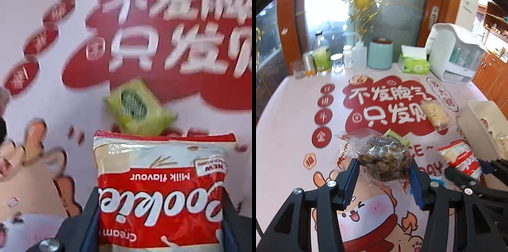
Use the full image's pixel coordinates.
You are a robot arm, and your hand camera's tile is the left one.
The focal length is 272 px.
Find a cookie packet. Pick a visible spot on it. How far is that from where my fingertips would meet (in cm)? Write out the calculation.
Where the fingertips would meet: at (160, 197), depth ≈ 12.9 cm
Cookie packet: at (161, 208), depth ≈ 9.9 cm
Forward = object depth − fingertip depth = 9.9 − 12.9 = -3.0 cm
Right of the fingertips ≈ 0.0 cm
Down from the fingertips ≈ -0.4 cm
Straight-line distance = √(forward² + right² + down²) = √((-3.0)² + 0.0² + (-0.4)²) = 3.0 cm
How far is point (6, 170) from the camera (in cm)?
24.6
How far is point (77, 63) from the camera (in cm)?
31.0
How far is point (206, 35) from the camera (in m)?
0.301
